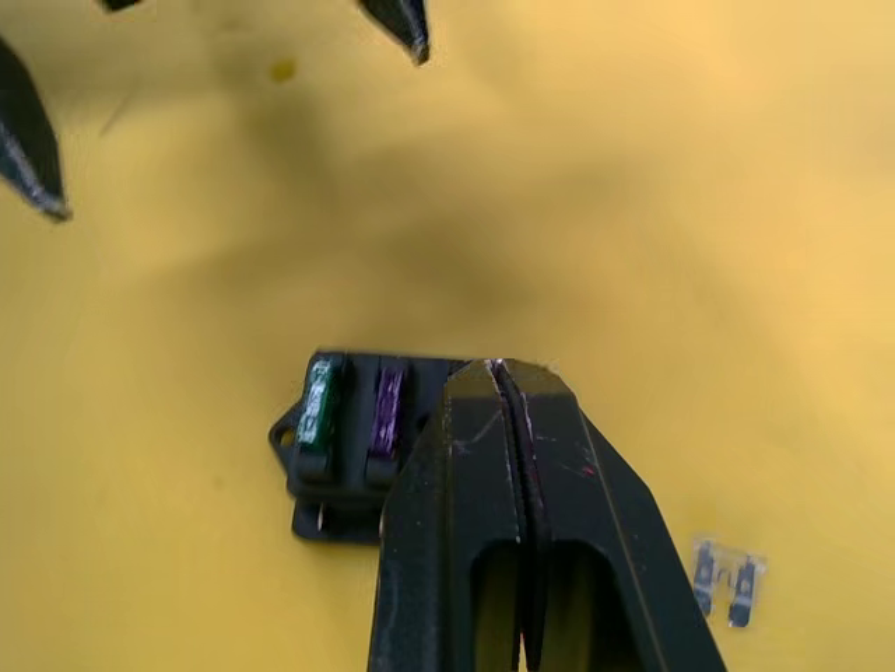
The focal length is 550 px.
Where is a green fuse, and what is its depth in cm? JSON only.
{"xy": [315, 423], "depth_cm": 14.5}
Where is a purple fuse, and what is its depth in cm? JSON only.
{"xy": [383, 440], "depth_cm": 14.4}
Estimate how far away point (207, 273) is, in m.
0.186
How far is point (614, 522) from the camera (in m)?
0.060
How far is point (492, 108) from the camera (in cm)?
22.0
